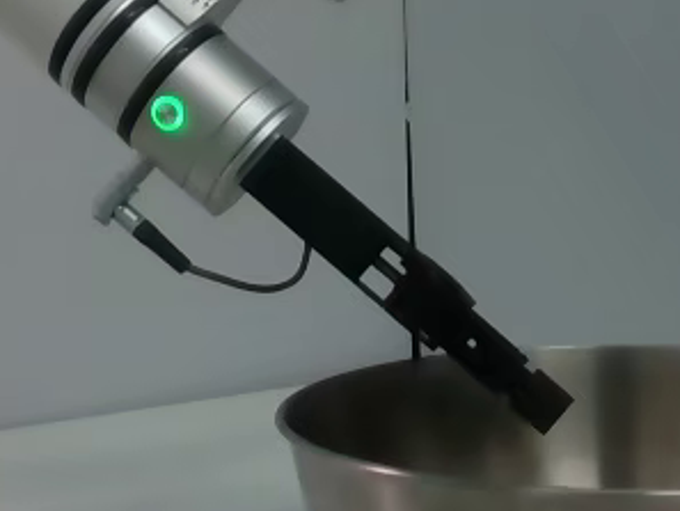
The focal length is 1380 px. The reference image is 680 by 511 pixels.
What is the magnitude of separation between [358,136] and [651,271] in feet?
0.896

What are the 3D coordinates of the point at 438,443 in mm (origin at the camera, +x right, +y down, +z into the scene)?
(38, 72, 528)

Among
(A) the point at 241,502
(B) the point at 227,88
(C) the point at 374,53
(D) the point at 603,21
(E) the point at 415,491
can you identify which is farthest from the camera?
(C) the point at 374,53

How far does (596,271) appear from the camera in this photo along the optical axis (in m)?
0.886

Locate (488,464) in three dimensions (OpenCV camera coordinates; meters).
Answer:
(0.057, 0.081, 0.532)

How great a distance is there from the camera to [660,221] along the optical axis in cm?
82.7

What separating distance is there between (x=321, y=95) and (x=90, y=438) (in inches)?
11.98

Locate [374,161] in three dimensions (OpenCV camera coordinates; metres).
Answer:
(0.026, -0.070, 1.033)

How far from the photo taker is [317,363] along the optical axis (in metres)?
1.021

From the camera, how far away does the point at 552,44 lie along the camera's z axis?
0.892 m

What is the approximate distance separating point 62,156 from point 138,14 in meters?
0.398

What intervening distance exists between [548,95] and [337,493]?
544 mm

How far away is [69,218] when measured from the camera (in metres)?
0.907

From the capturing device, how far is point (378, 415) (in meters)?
0.513

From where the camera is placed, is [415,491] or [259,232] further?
[259,232]

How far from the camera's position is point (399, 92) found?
1.039 metres

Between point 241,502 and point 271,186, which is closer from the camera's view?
point 271,186

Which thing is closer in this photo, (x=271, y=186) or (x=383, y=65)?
(x=271, y=186)

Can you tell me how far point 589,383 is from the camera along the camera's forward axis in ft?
1.792

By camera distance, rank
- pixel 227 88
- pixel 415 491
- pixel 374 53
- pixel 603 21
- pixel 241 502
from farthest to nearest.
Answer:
pixel 374 53 > pixel 603 21 > pixel 241 502 > pixel 227 88 > pixel 415 491

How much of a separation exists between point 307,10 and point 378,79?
7.7cm

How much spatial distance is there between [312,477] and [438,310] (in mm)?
111

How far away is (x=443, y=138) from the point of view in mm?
1015
